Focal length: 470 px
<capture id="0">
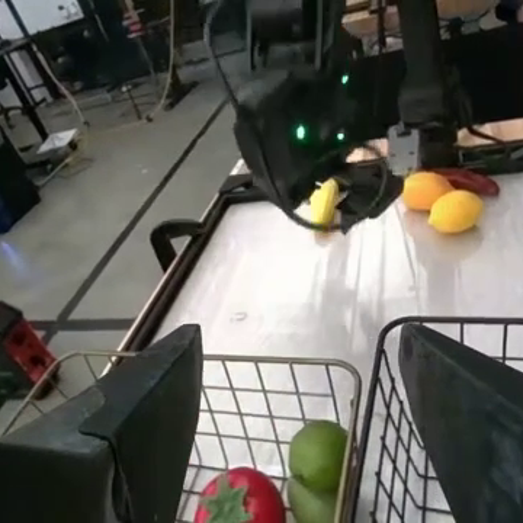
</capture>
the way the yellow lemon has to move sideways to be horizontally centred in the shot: left.
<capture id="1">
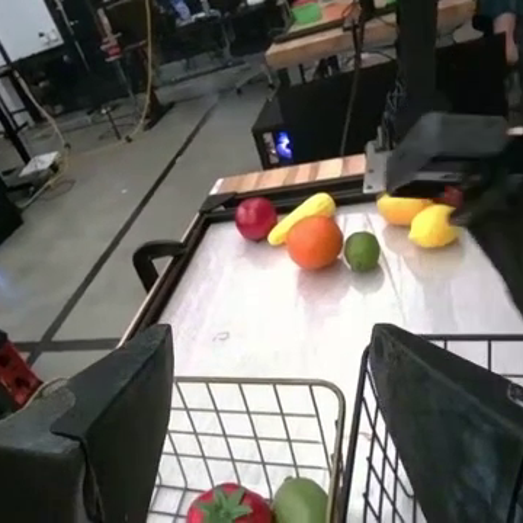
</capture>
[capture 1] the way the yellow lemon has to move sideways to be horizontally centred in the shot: left.
